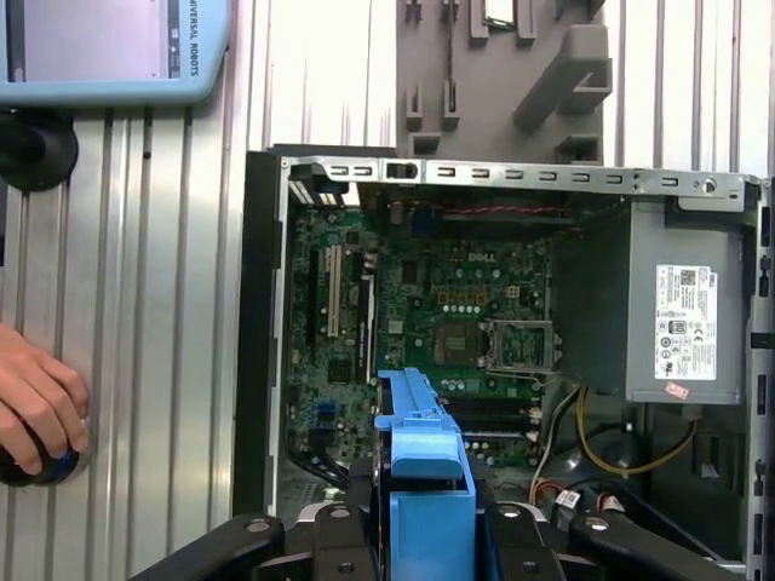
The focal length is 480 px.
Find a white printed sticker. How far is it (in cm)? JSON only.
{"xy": [685, 329], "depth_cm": 32.4}
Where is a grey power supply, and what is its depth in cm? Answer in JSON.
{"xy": [601, 304], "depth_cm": 36.5}
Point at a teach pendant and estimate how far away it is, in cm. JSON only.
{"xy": [109, 49], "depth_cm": 45.4}
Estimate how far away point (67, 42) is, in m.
0.455
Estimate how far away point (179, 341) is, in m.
0.479
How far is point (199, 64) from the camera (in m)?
0.447
